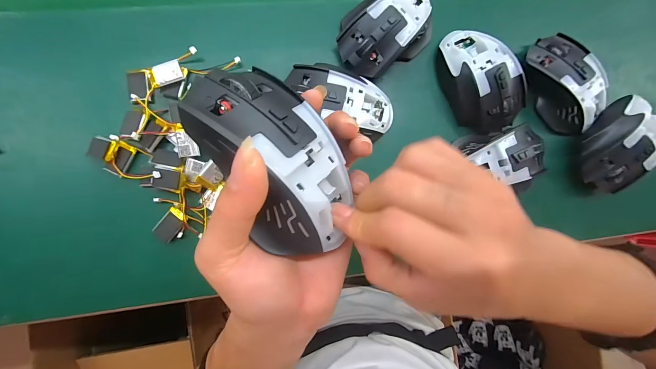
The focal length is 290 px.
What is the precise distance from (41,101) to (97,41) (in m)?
0.083

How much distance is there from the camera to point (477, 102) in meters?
0.302

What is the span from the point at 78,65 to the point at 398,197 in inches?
14.28

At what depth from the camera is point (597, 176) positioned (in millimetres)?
320

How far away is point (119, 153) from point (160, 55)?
0.119 m

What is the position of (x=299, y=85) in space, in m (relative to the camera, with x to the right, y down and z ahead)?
(-0.028, -0.097, 0.285)

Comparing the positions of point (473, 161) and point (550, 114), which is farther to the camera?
point (550, 114)

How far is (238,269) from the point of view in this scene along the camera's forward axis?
137 mm

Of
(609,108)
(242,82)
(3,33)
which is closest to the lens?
(242,82)

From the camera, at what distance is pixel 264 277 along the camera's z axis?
14.3 cm

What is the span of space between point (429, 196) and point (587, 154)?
305mm

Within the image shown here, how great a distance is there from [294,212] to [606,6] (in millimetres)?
485

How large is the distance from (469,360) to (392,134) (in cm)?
104.5

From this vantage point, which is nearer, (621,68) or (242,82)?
(242,82)

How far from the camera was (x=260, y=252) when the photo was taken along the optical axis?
0.148 meters

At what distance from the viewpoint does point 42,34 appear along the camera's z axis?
0.295 m

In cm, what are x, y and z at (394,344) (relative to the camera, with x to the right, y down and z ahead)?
(7.6, 18.3, 33.2)

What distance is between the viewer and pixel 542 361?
0.898m

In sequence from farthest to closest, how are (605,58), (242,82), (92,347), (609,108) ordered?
(92,347)
(605,58)
(609,108)
(242,82)

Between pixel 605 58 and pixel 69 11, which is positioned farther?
pixel 605 58

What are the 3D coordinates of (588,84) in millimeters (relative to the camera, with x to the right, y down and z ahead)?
(278, -106, 311)

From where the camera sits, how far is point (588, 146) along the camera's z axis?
0.318 metres

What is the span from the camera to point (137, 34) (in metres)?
0.311
